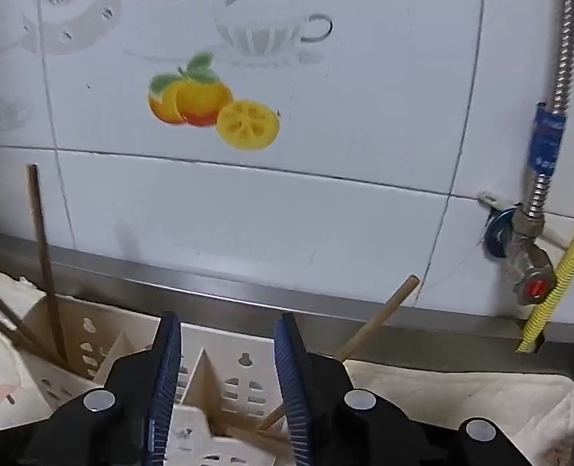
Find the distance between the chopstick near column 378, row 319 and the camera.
The estimated depth of the chopstick near column 378, row 319 from the camera is 0.228 m.
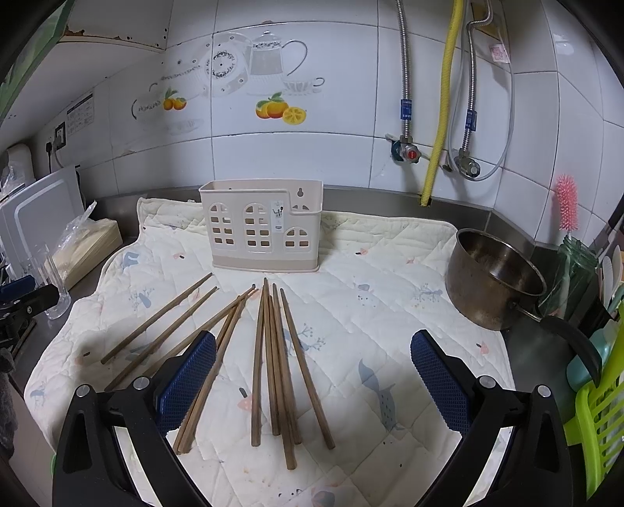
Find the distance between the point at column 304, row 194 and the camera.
The estimated depth of the point at column 304, row 194 from the camera is 0.389 m.
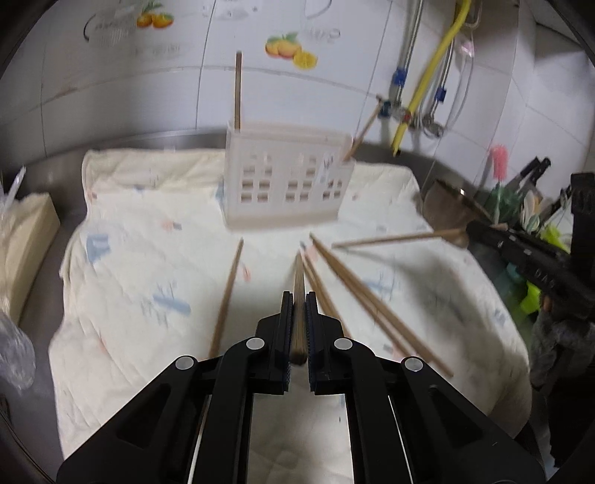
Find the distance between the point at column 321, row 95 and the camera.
The estimated depth of the point at column 321, row 95 from the camera is 0.371 m.
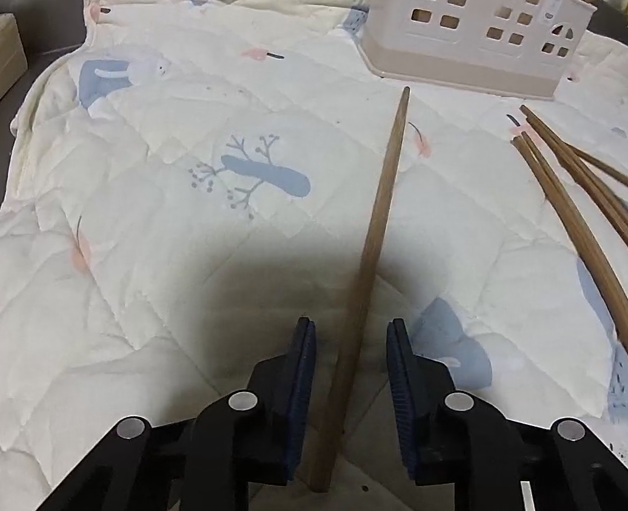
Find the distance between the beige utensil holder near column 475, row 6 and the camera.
The estimated depth of the beige utensil holder near column 475, row 6 from the camera is 0.202 m.
